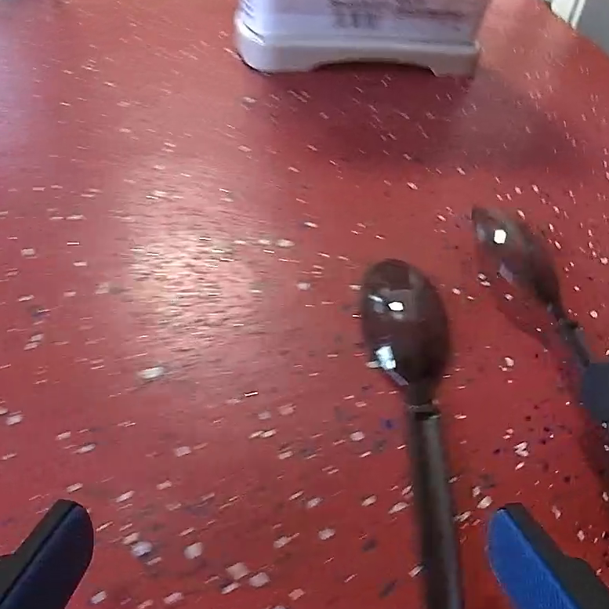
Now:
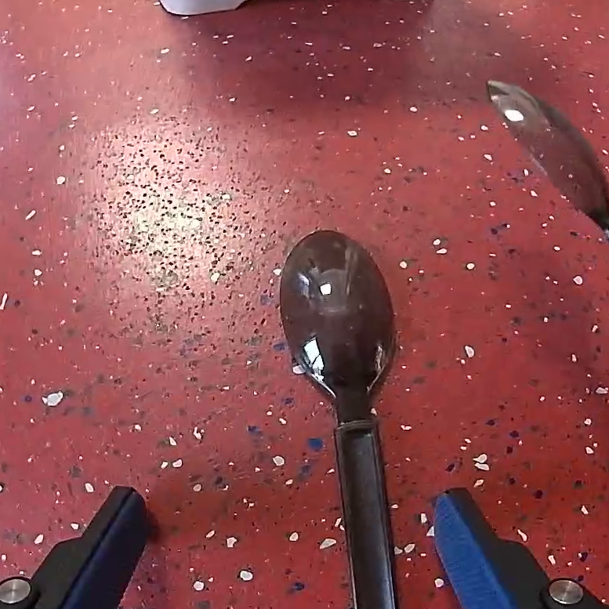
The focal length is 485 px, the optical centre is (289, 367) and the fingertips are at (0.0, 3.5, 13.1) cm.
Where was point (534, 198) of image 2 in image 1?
[557, 248]
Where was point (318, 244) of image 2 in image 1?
[387, 269]
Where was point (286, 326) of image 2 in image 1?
[363, 329]
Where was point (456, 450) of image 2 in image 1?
[501, 438]
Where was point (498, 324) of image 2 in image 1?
[531, 343]
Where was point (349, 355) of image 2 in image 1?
[414, 357]
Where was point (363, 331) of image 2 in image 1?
[427, 339]
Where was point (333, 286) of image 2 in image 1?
[402, 302]
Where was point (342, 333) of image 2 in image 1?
[411, 339]
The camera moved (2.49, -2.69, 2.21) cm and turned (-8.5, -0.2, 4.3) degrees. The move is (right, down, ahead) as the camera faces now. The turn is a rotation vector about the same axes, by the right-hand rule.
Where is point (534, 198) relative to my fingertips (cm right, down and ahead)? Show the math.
In image 1: (557, 248)
Lens distortion: large, but it has little effect on this depth
Corrected for the turn = (557, 248) rotated by (8.5, 0.2, -4.3) degrees = (560, 147)
Shift in y = 147 - 198 = -51 px
Pixels from centre = 147 - 367 = -220 px
Depth = (focal length × move down - pixels from centre × move ahead) / shift = (485 × (-2.69) - (-220) × 2.21) / (-51) = (-1304.65 - (-486.2)) / (-51) = -818.45 / (-51) = 16.0 cm
Right of the camera ≈ 9.3 cm
Down from the camera ≈ -6.4 cm
From the fingertips = (right, down, depth) - fingertips = (9.3, -6.4, 16.0) - (0.0, 3.5, 13.1) = (9.3, -9.9, 2.9) cm
Would the fingertips close on that exact spot? no
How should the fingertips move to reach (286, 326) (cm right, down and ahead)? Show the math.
In image 1: (363, 329)
Lens distortion: small
Corrected for the turn = (363, 329) rotated by (8.5, 0.2, -4.3) degrees = (361, 250)
Shift in y = 250 - 326 = -76 px
Pixels from centre = 250 - 367 = -117 px
Depth = (focal length × move down - pixels from centre × move ahead) / shift = (485 × (-2.69) - (-117) × 2.21) / (-76) = (-1304.65 - (-258.57)) / (-76) = -1046.08 / (-76) = 13.8 cm
Right of the camera = (x - centre x) × depth / focal length = (286 - 289) × 13.8 / 485 = -0.1 cm
Down from the camera = (y - centre y) × depth / focal length = (326 - 367) × 13.8 / 485 = -1.2 cm
From the fingertips = (right, down, depth) - fingertips = (-0.1, -1.2, 13.8) - (0.0, 3.5, 13.1) = (-0.1, -4.7, 0.7) cm
Would the fingertips close on that exact spot? no
